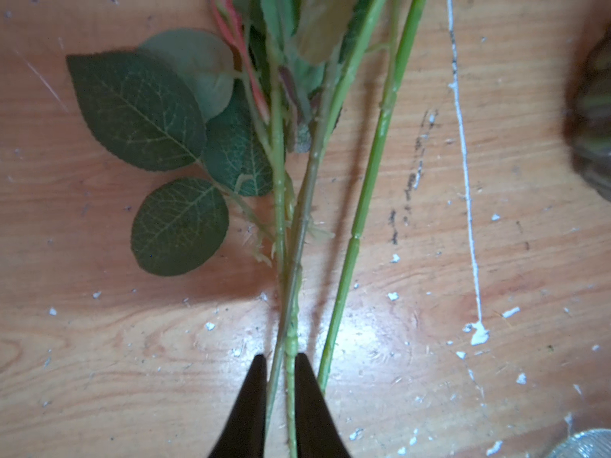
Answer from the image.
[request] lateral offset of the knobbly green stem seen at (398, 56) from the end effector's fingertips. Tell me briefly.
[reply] Around 5.1 centimeters right.
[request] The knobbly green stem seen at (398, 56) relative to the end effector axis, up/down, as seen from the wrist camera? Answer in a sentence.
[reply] Move 9.7 centimeters up.
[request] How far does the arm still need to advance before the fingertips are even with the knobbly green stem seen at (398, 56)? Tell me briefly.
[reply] Looks like 6.2 centimeters.
